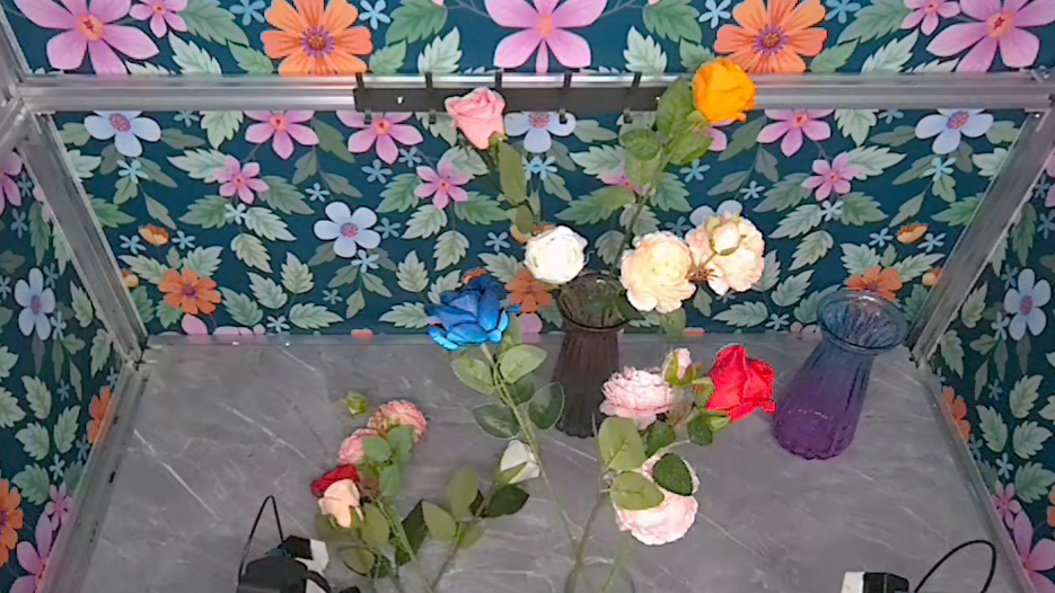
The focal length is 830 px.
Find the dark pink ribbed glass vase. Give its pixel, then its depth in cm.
(588, 309), 93.0 cm
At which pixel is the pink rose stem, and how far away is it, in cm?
(477, 114), 84.5 cm
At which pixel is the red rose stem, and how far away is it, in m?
(741, 384), 0.595 m
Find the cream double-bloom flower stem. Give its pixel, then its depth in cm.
(661, 270), 77.6 cm
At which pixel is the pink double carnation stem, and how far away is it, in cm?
(652, 490), 64.0 cm
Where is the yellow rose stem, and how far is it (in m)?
(722, 89), 0.861 m
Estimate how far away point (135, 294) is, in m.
1.194
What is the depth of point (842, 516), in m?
1.037
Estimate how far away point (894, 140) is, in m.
1.013
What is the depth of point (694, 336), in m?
1.250
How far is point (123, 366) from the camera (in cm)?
124.5
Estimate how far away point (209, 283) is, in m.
1.186
